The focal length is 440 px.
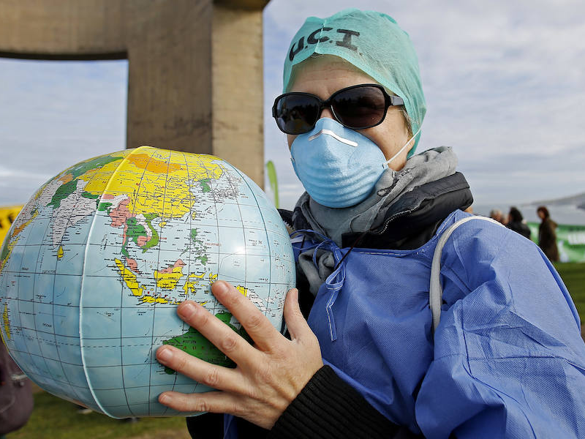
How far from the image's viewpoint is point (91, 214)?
103 centimetres

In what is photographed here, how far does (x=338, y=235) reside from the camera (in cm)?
139

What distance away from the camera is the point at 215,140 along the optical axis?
6123 mm

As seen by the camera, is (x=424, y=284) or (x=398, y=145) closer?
(x=424, y=284)

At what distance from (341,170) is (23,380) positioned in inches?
109

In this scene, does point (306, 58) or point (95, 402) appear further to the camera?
point (306, 58)

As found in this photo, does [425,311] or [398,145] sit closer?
[425,311]

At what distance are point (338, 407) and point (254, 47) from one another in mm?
6295

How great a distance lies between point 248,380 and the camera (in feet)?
3.38

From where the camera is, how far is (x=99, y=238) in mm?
1002

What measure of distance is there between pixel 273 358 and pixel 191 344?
195mm

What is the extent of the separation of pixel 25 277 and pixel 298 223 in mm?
880

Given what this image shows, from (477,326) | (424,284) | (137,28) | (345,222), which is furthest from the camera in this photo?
(137,28)

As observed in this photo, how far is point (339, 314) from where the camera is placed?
3.96ft

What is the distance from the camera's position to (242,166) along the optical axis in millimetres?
6313

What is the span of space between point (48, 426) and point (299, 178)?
459cm

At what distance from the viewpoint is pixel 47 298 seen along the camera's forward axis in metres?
1.01

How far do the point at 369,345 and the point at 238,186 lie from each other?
21.6 inches

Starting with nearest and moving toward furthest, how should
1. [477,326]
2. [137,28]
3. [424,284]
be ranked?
1. [477,326]
2. [424,284]
3. [137,28]

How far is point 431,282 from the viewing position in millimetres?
1136

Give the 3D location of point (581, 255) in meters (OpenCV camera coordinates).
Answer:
(10.11, 1.27, 15.74)

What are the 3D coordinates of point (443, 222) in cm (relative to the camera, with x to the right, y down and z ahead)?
(43, 1, 127)

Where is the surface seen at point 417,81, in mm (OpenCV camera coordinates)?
(420, -463, 1493)
